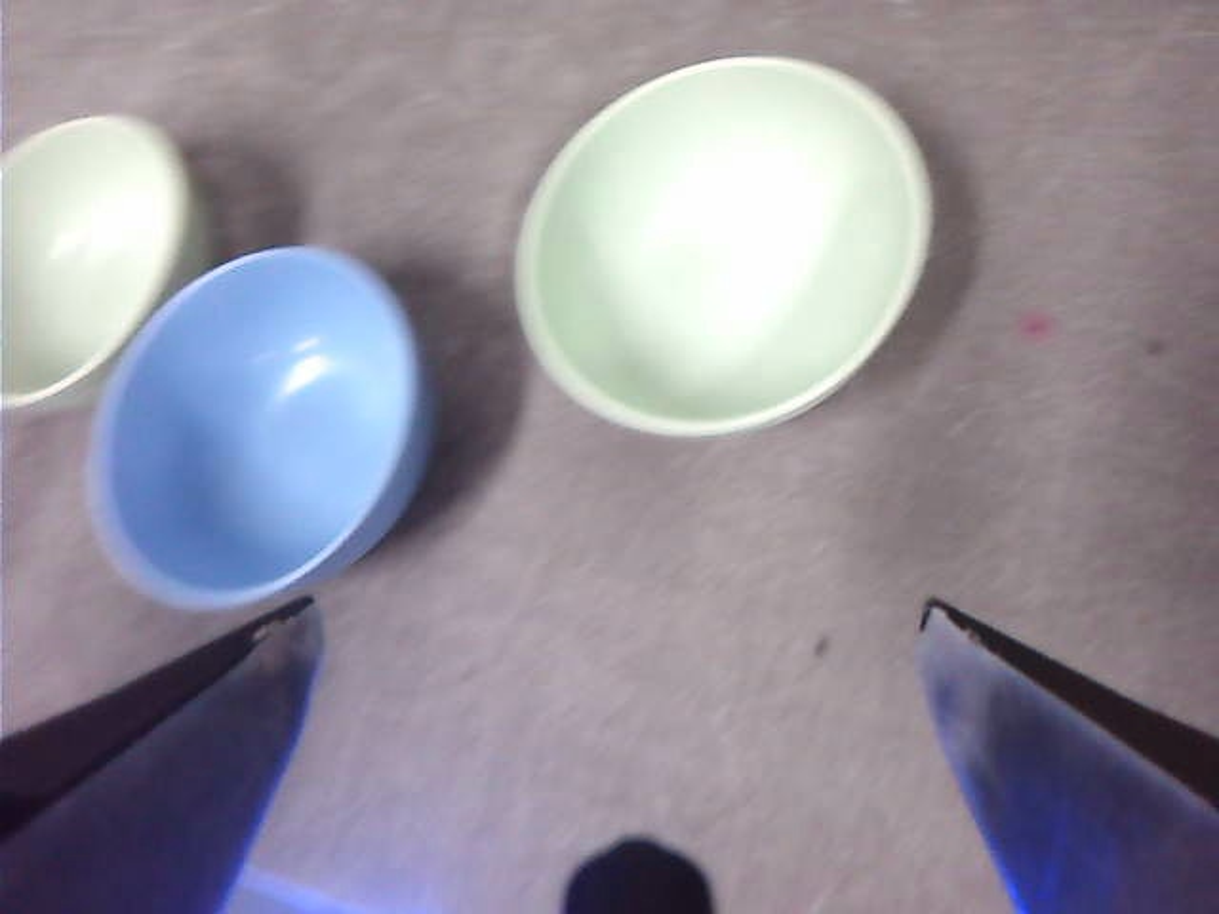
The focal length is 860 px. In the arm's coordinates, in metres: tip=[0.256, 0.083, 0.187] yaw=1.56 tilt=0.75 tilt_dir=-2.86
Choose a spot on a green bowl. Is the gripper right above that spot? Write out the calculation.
Green bowl: pixel (720, 252)
Spot straight below the gripper: (753, 696)
Gap right in the image ≈ -0.005 m
Gap up in the image ≈ 0.171 m
Image right, in the arm's axes = (cos(yaw), sin(yaw)) = (cos(1.56), sin(1.56)) = (0.011, 1.000)
Image up, in the arm's axes = (-sin(yaw), cos(yaw)) = (-1.000, 0.011)
Move = gap right * image right + gap up * image up = -0.005 * (0.011, 1.000) + 0.171 * (-1.000, 0.011) = (-0.171, -0.003) m
New position = tip + move = (0.256, 0.083) + (-0.171, -0.003) = (0.085, 0.080) m
Distance to move = sqrt((-0.171)^2 + (-0.003)^2) = 0.171 m
Lined up (within 0.02 m)? 0.171 >= 0.02, so no
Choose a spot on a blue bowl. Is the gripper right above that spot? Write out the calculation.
Blue bowl: pixel (263, 427)
Spot straight below the gripper: (753, 696)
Gap right in the image ≈ -0.213 m
Gap up in the image ≈ 0.118 m
Image right, in the arm's axes = (cos(yaw), sin(yaw)) = (cos(1.56), sin(1.56)) = (0.011, 1.000)
Image up, in the arm's axes = (-sin(yaw), cos(yaw)) = (-1.000, 0.011)
Move = gap right * image right + gap up * image up = -0.213 * (0.011, 1.000) + 0.118 * (-1.000, 0.011) = (-0.120, -0.212) m
New position = tip + move = (0.256, 0.083) + (-0.120, -0.212) = (0.136, -0.129) m
Distance to move = sqrt((-0.120)^2 + (-0.212)^2) = 0.244 m
Lined up (within 0.02 m)? 0.244 >= 0.02, so no
